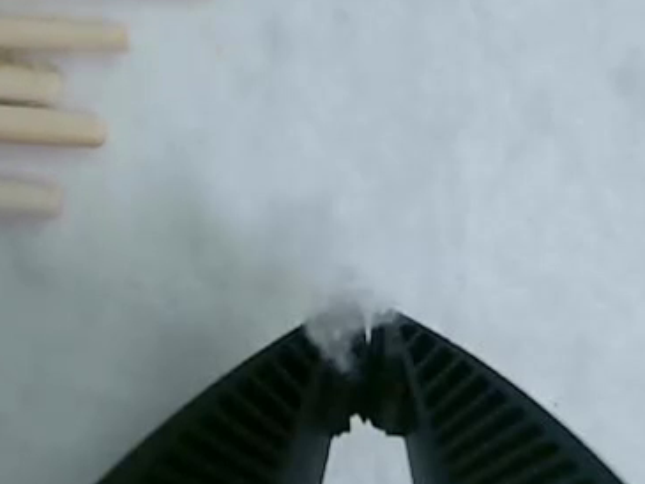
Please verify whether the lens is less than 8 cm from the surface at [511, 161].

No.

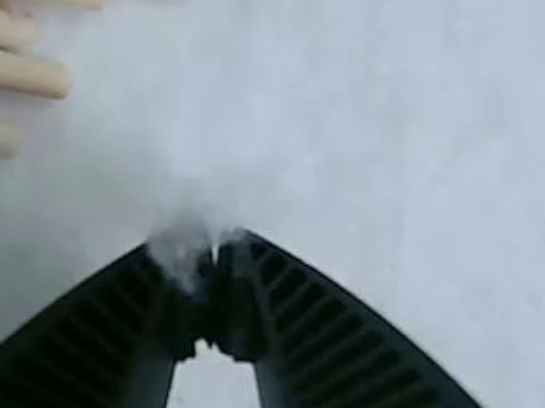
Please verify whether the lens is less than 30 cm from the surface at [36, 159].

Yes.

